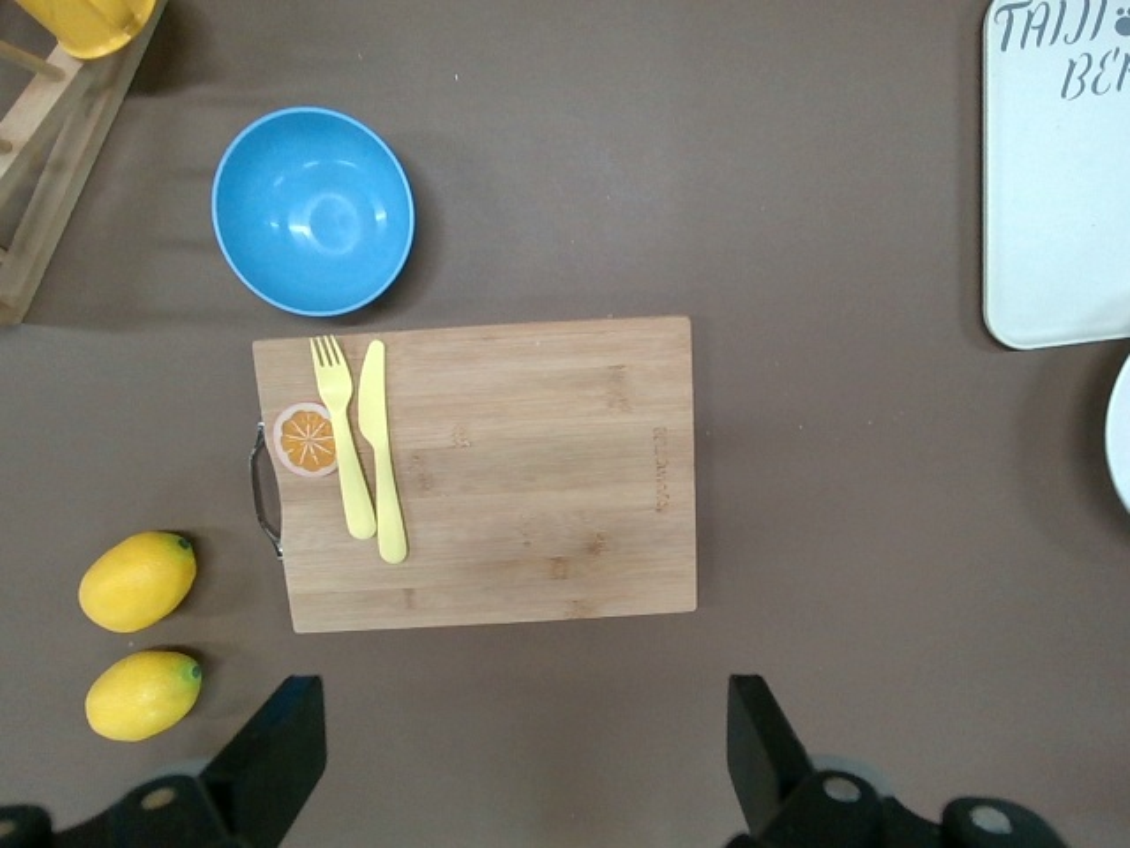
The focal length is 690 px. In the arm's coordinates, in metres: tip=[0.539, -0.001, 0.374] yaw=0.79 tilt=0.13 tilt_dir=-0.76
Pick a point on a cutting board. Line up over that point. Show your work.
Cutting board: pixel (542, 437)
Where the gripper would land: (555, 408)
Error right in the image ≈ -0.011 m
Error up in the image ≈ -0.022 m
Image right, in the arm's axes = (cos(yaw), sin(yaw)) = (cos(0.79), sin(0.79)) = (0.704, 0.710)
Image up, in the arm's axes = (-sin(yaw), cos(yaw)) = (-0.710, 0.704)
Move = error right × image right + error up × image up = -0.011 × (0.704, 0.710) + (-0.022) × (-0.710, 0.704) = (0.008, -0.023) m
New position = tip + move = (0.539, -0.001) + (0.008, -0.023) = (0.547, -0.024) m
Length of the move = √(0.008² + (-0.023)²) = 0.024 m
Lined up already (within 0.02 m)? 0.024 ≥ 0.02, so no
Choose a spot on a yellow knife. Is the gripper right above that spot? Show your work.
Yellow knife: pixel (371, 393)
Where the gripper would land: (555, 408)
Error right in the image ≈ -0.138 m
Error up in the image ≈ 0.015 m
Image right, in the arm's axes = (cos(yaw), sin(yaw)) = (cos(0.79), sin(0.79)) = (0.704, 0.710)
Image up, in the arm's axes = (-sin(yaw), cos(yaw)) = (-0.710, 0.704)
Move = error right × image right + error up × image up = -0.138 × (0.704, 0.710) + 0.015 × (-0.710, 0.704) = (-0.108, -0.087) m
New position = tip + move = (0.539, -0.001) + (-0.108, -0.087) = (0.431, -0.088) m
Length of the move = √((-0.108)² + (-0.087)²) = 0.139 m
Lined up (within 0.02 m)? 0.139 ≥ 0.02, so no
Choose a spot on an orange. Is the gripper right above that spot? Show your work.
Orange: pixel (304, 433)
Where the gripper would land: (555, 408)
Error right in the image ≈ -0.191 m
Error up in the image ≈ -0.015 m
Image right, in the arm's axes = (cos(yaw), sin(yaw)) = (cos(0.79), sin(0.79)) = (0.704, 0.710)
Image up, in the arm's axes = (-sin(yaw), cos(yaw)) = (-0.710, 0.704)
Move = error right × image right + error up × image up = -0.191 × (0.704, 0.710) + (-0.015) × (-0.710, 0.704) = (-0.124, -0.146) m
New position = tip + move = (0.539, -0.001) + (-0.124, -0.146) = (0.415, -0.147) m
Length of the move = √((-0.124)² + (-0.146)²) = 0.192 m
Lined up (within 0.02 m)? 0.192 ≥ 0.02, so no
